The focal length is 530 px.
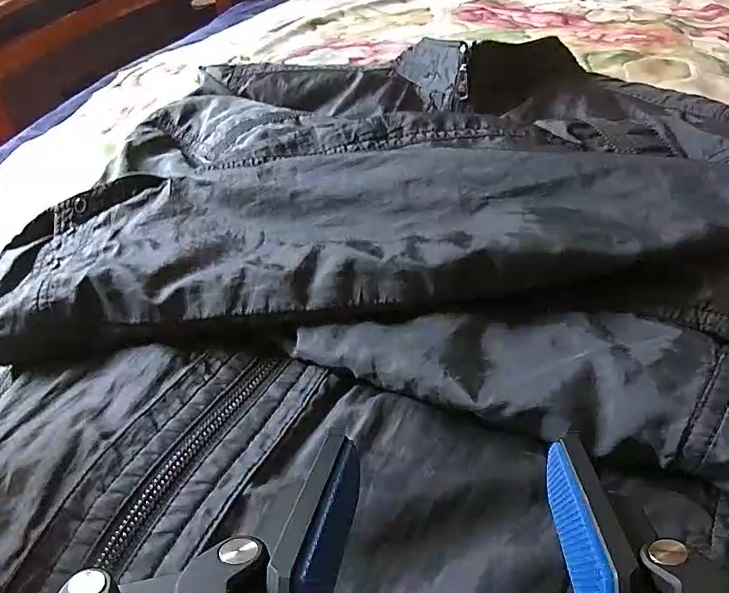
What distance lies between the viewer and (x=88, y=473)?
0.170 m

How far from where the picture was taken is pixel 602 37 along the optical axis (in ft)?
2.024

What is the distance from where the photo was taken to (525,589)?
12.0 cm

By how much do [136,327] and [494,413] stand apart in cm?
15.3

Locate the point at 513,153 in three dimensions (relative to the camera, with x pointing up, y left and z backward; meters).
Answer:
(0.060, -0.060, -0.213)

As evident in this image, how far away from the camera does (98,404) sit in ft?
0.649

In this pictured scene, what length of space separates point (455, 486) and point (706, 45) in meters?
0.727

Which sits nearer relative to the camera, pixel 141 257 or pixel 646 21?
pixel 141 257

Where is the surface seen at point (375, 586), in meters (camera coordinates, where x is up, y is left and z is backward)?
(-0.078, -0.001, -0.131)

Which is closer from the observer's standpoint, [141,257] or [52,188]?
[141,257]

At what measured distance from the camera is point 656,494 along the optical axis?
0.448 feet

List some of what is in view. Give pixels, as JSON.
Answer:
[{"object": "desk", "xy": [27, 22]}]

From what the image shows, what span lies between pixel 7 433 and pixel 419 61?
43.3 centimetres

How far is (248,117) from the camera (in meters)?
0.373

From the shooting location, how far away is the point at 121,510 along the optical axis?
6.19 inches

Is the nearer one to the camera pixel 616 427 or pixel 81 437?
pixel 616 427

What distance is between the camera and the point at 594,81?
417 mm

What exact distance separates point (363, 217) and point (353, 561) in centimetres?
13.2
